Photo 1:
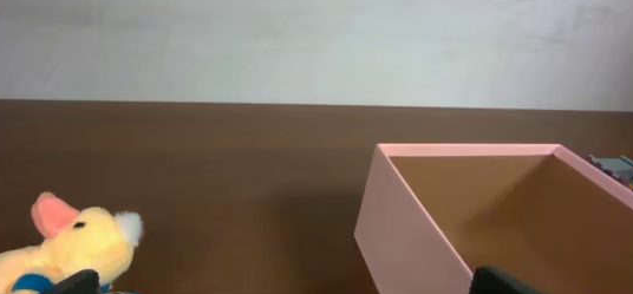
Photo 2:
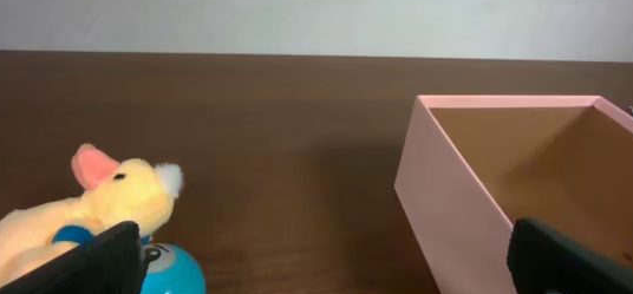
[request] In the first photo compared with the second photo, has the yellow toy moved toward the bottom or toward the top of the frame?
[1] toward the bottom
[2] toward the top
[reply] 1
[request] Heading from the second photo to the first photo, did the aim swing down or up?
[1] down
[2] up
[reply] 2
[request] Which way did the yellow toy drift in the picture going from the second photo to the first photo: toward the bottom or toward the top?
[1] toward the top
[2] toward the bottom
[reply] 2
